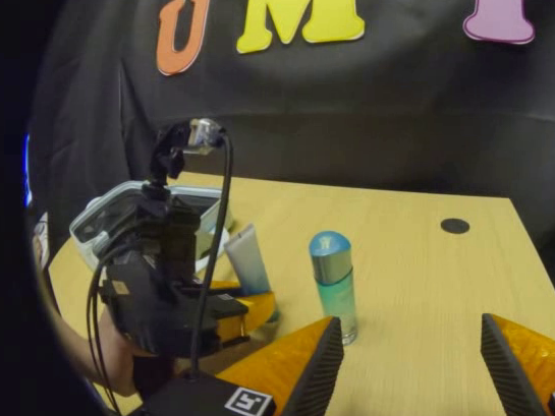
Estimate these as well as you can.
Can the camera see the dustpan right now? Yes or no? No.
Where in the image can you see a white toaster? I'd need a view that shows the white toaster, and this one doesn't.
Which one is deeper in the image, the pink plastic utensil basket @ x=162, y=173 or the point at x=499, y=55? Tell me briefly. This photo doesn't show any pink plastic utensil basket.
